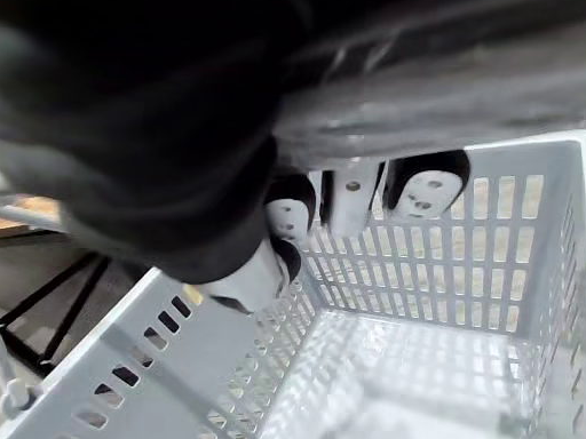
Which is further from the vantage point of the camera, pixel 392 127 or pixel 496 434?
pixel 496 434

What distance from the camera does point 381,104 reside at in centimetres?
6.4

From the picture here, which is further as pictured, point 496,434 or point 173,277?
point 496,434

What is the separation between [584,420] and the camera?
4.42 inches

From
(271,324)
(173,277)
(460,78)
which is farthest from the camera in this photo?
(271,324)

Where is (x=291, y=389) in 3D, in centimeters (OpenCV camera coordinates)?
(-0.1, 17.7, 34.6)

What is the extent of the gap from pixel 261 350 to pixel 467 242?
20.8cm

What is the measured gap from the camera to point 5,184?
0.531 ft

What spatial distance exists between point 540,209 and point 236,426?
0.292 m

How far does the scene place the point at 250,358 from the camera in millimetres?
316

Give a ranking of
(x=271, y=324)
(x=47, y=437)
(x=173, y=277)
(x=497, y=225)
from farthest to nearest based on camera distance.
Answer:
(x=271, y=324)
(x=497, y=225)
(x=47, y=437)
(x=173, y=277)

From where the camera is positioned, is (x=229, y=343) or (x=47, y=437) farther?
(x=229, y=343)

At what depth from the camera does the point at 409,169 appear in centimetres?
9.0

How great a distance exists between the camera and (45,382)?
7.10 inches

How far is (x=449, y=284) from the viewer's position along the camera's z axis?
0.299 m

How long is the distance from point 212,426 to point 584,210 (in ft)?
0.956

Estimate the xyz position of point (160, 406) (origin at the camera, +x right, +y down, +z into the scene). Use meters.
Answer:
(-0.093, 0.132, 0.232)

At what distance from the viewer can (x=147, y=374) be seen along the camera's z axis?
0.740 feet

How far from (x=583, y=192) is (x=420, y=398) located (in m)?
0.211

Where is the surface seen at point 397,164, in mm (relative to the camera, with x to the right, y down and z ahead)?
(27, -14, 92)

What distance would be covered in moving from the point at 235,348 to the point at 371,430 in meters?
0.136

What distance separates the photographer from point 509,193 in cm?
22.1

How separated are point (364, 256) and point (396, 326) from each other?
94mm
